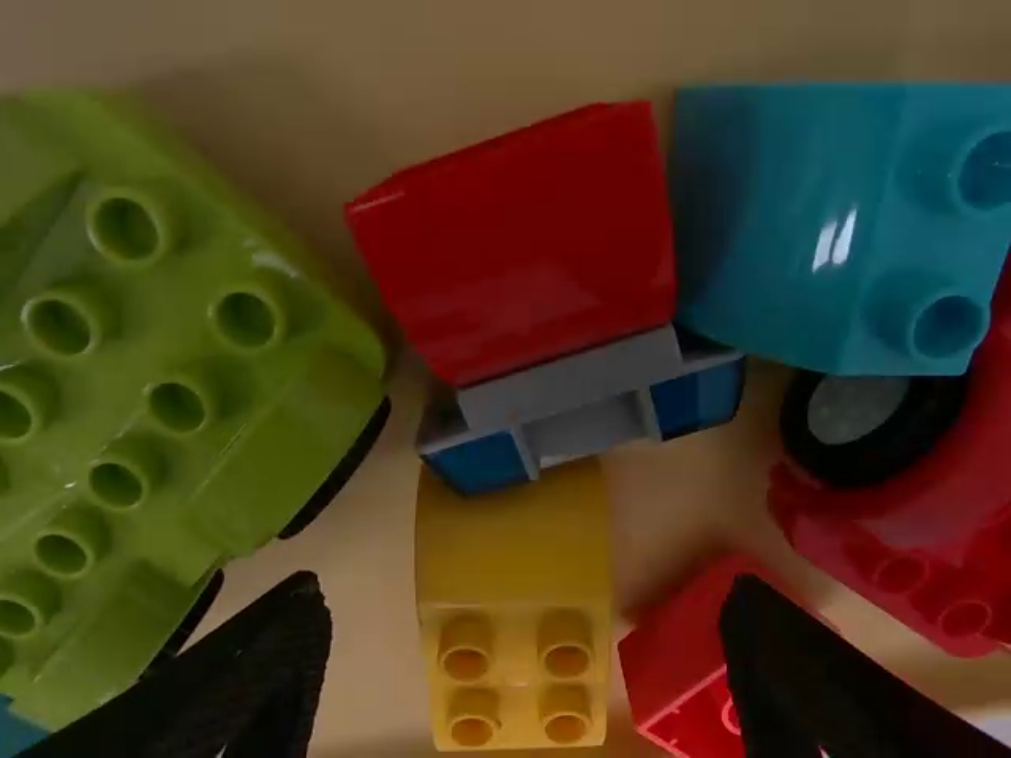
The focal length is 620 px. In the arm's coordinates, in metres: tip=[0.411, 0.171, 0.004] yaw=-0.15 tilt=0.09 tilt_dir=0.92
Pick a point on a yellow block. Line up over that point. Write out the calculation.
Yellow block: at (514, 561)
Going straight down, the gripper lands at: (522, 608)
Gap right in the image ≈ -0.002 m
Gap up in the image ≈ 0.006 m
Image right, in the arm's axes = (cos(yaw), sin(yaw)) = (cos(-0.15), sin(-0.15)) = (0.989, -0.149)
Image up, in the arm's axes = (-sin(yaw), cos(yaw)) = (0.149, 0.989)
Move = gap right × image right + gap up × image up = -0.002 × (0.989, -0.149) + 0.006 × (0.149, 0.989) = (-0.001, 0.006) m
Goal = tip + move = (0.411, 0.171) + (-0.001, 0.006) = (0.410, 0.177) m
Distance to move = √((-0.001)² + 0.006²) = 0.006 m
Already lined up (within 0.02 m)? 0.006 < 0.02, so yes
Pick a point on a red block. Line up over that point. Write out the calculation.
Red block: at (517, 251)
Going straight down, the gripper lands at: (522, 608)
Gap right in the image ≈ -0.001 m
Gap up in the image ≈ 0.054 m
Image right, in the arm's axes = (cos(yaw), sin(yaw)) = (cos(-0.15), sin(-0.15)) = (0.989, -0.149)
Image up, in the arm's axes = (-sin(yaw), cos(yaw)) = (0.149, 0.989)
Move = gap right × image right + gap up × image up = -0.001 × (0.989, -0.149) + 0.054 × (0.149, 0.989) = (0.007, 0.054) m
Goal = tip + move = (0.411, 0.171) + (0.007, 0.054) = (0.418, 0.225) m
Distance to move = √(0.007² + 0.054²) = 0.054 m
Already lined up (within 0.02 m)? 0.054 ≥ 0.02, so no
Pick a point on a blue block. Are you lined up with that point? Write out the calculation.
Blue block: at (844, 209)
Going straight down, the gripper lands at: (522, 608)
Gap right in the image ≈ 0.034 m
Gap up in the image ≈ 0.060 m
Image right, in the arm's axes = (cos(yaw), sin(yaw)) = (cos(-0.15), sin(-0.15)) = (0.989, -0.149)
Image up, in the arm's axes = (-sin(yaw), cos(yaw)) = (0.149, 0.989)
Move = gap right × image right + gap up × image up = 0.034 × (0.989, -0.149) + 0.060 × (0.149, 0.989) = (0.043, 0.054) m
Goal = tip + move = (0.411, 0.171) + (0.043, 0.054) = (0.454, 0.225) m
Distance to move = √(0.043² + 0.054²) = 0.069 m
Lined up (within 0.02 m)? 0.069 ≥ 0.02, so no
